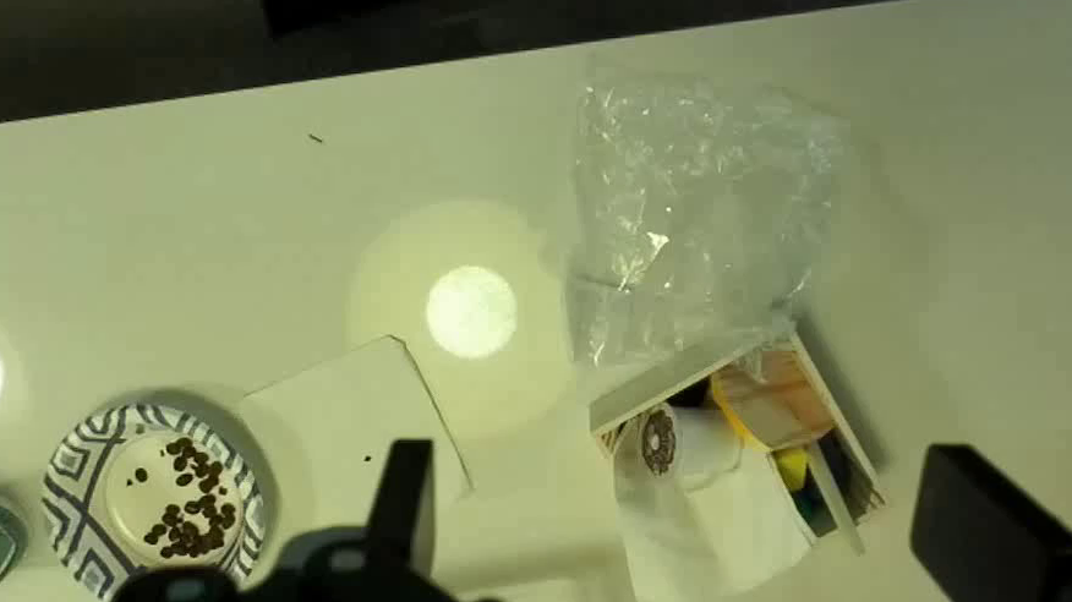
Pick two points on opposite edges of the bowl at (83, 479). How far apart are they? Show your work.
Physical size: about 14.6 cm
Edges: (44, 511), (257, 478)
Size in the image = sqrt((257 - 44)^2 + (511 - 478)^2) = 216 px
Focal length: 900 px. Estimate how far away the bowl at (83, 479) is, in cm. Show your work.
Distance from the camera = focal length * physical size / size in the image = 900 * 14.6 / 216 = 60.8 cm
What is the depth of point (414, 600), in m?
0.107
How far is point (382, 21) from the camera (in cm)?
130.8
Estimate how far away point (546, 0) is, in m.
1.283
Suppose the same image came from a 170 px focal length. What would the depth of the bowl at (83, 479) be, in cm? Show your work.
Distance from the camera = focal length * physical size / size in the image = 170 * 14.6 / 216 = 11.5 cm
